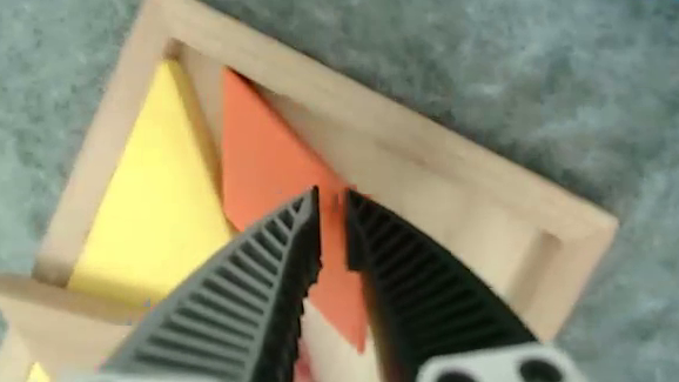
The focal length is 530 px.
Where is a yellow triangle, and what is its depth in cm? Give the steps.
Position in the image: (160, 222)
Edge pixels: (115, 171), (224, 216)
Apparent size = sqrt((224 - 115)^2 + (216 - 171)^2) = 118 px
Physical size: about 2.7 cm
Distance from the camera = focal length * physical size / apparent size = 530 * 2.7 / 118 = 12.1 cm
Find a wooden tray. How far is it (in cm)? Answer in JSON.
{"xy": [529, 236], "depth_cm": 11.9}
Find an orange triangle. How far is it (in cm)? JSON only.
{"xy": [270, 167], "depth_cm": 11.9}
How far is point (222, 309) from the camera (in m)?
0.09
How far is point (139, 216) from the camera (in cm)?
12.3
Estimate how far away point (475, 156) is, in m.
0.11
